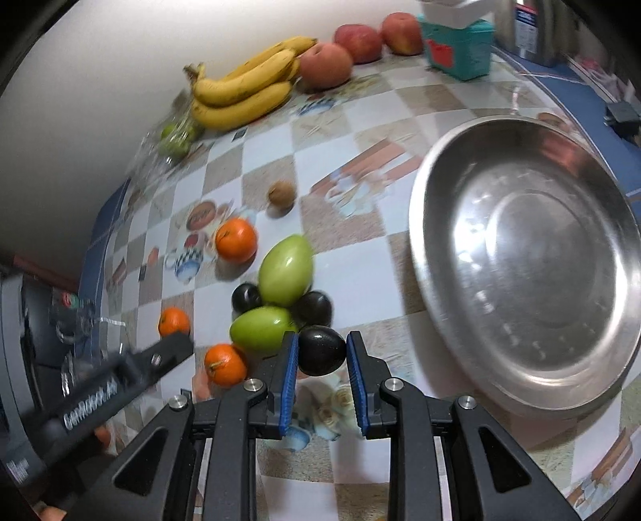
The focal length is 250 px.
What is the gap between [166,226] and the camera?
0.297m

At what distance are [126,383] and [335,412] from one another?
0.135 m

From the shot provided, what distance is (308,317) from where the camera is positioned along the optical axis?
16.6 centimetres

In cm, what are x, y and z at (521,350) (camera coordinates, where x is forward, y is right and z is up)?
(12.0, 13.8, -5.0)

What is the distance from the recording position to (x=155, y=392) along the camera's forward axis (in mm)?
224

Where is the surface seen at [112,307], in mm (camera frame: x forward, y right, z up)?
(316, -364, -57)

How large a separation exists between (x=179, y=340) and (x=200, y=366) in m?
0.096

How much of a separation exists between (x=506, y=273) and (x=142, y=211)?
0.503 meters

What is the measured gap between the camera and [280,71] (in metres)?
0.244

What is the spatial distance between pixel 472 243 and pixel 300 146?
195mm

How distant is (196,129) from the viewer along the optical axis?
1.082ft

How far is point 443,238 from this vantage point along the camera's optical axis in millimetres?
153

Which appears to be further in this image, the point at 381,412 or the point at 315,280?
the point at 315,280

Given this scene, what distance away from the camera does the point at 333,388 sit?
0.531ft

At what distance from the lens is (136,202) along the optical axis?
0.374 m

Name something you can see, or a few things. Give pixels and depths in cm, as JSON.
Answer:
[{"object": "dark plum", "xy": [321, 351], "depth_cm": 11.3}, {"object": "steel bowl", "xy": [521, 256], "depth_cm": 13.5}]

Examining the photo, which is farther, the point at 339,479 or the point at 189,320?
the point at 189,320
